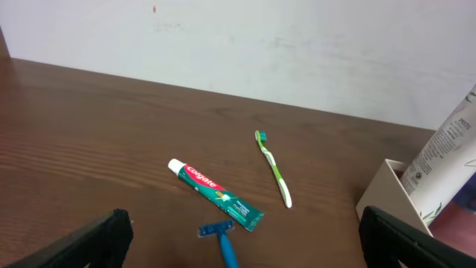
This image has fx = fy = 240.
Is the green toothbrush on the gripper's line, within 2 in? Answer: no
alignment move for the blue razor? Measure in inches. Answer: 1.0 in left and 5.9 in down.
Fingertips: closer than 6 in to the toothpaste tube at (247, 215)? Answer: no
Say the depth of the green toothbrush. Measure in inches. Answer: 17.9 in or so.
